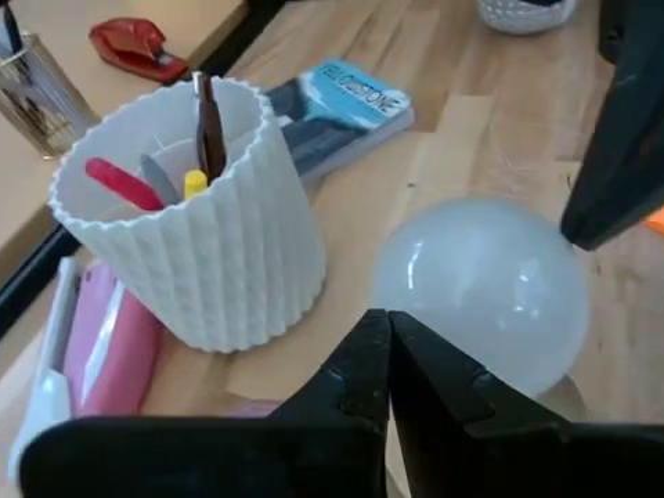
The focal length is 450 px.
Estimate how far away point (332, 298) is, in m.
0.29
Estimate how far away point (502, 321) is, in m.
0.12
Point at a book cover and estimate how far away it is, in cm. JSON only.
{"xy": [334, 104], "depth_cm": 40.6}
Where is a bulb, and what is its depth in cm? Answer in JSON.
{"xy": [477, 270], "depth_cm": 11.9}
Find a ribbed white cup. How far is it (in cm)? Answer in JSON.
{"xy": [216, 260], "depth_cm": 21.0}
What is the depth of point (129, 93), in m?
0.55
